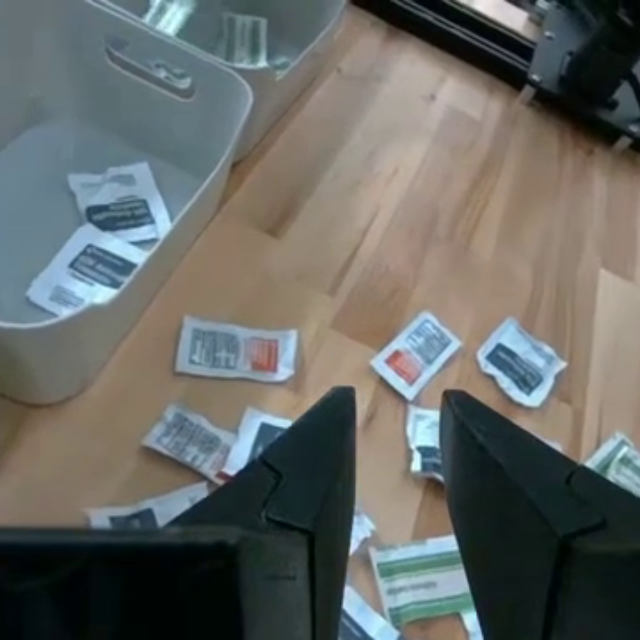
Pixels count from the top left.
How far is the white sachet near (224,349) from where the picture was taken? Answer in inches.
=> 12.3
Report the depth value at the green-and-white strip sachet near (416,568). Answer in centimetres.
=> 27.6
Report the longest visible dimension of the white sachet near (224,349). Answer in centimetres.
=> 6.2
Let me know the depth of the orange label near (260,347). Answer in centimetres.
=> 31.9
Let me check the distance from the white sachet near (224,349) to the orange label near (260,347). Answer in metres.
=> 0.019
